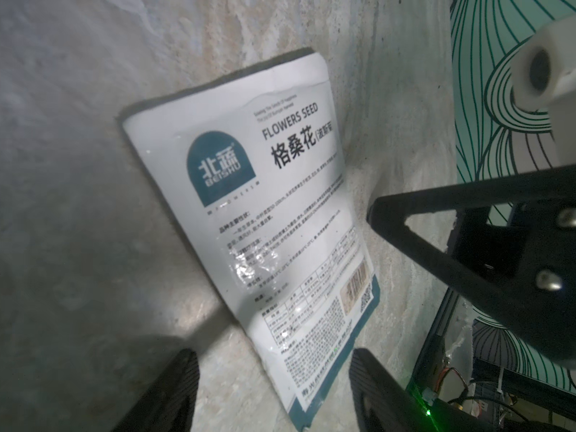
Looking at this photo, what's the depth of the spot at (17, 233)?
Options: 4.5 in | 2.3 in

2.3 in

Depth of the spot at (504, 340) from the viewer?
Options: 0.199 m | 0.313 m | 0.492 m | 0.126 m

0.492 m

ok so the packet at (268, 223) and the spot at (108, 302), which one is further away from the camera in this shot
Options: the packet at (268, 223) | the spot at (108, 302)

the packet at (268, 223)

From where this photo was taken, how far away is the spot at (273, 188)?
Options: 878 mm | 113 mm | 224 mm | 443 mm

113 mm

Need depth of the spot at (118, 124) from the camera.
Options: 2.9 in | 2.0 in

2.9 in

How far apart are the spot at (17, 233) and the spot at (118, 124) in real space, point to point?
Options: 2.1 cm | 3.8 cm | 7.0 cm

3.8 cm

